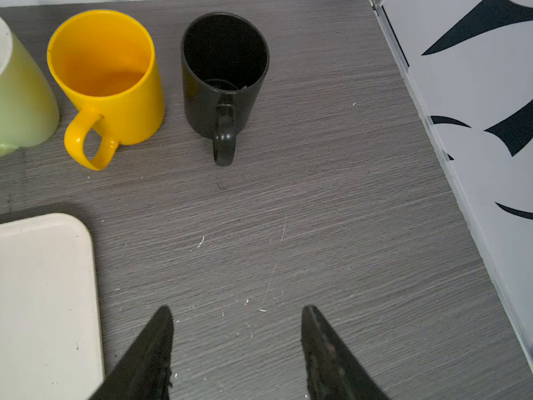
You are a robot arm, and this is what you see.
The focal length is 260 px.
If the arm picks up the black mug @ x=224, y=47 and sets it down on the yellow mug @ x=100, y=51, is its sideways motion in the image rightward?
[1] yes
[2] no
[2]
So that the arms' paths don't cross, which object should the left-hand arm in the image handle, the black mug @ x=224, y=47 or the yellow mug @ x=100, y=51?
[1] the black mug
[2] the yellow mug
[2]
